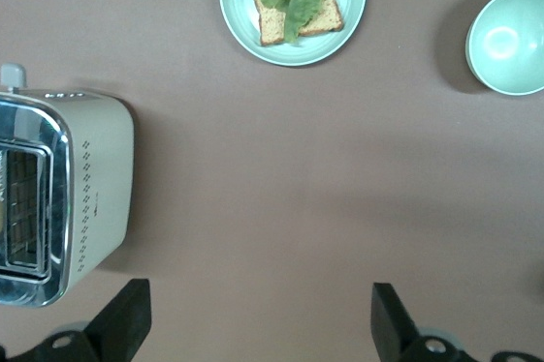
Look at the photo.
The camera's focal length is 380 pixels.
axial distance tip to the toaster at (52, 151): 243 millimeters.
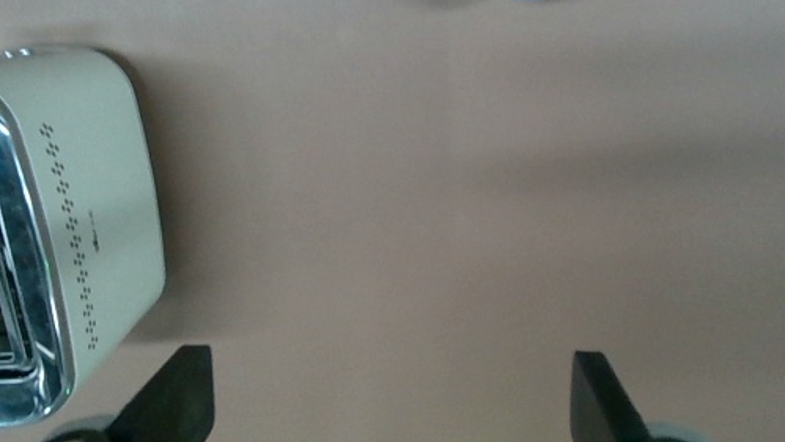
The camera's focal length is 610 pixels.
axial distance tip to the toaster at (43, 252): 225 millimeters.
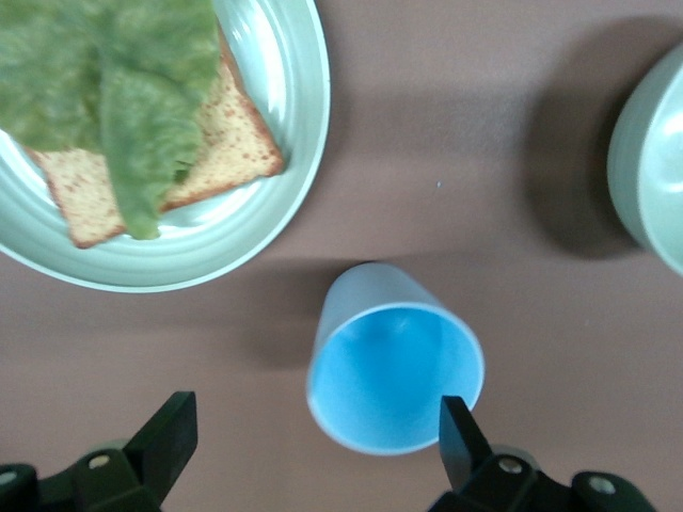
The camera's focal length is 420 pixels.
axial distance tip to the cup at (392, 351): 88 millimeters.
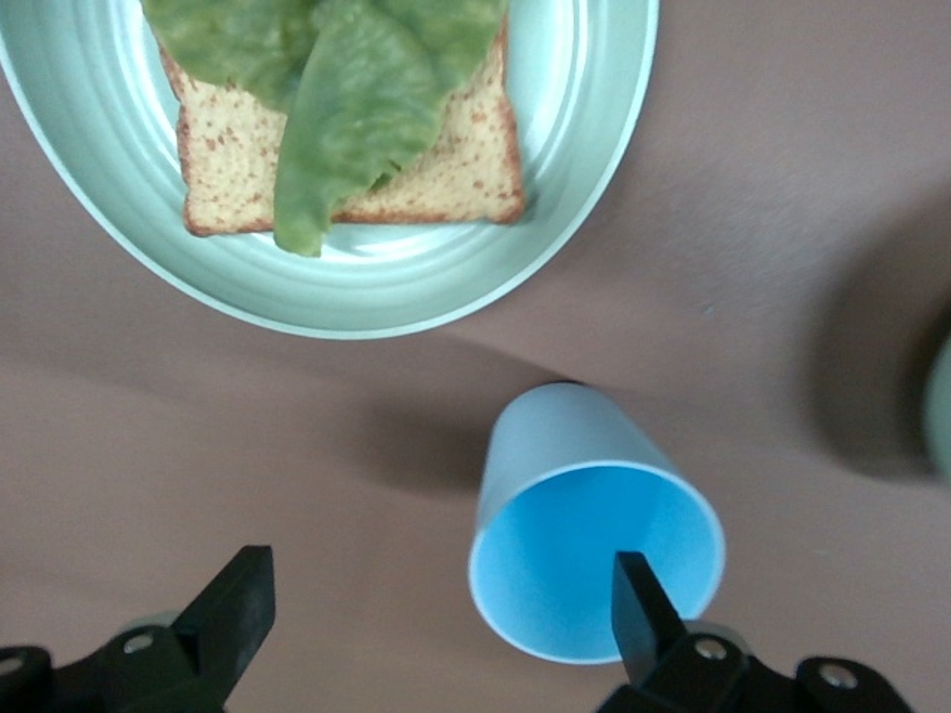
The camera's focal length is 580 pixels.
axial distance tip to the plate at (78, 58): 30 millimeters.
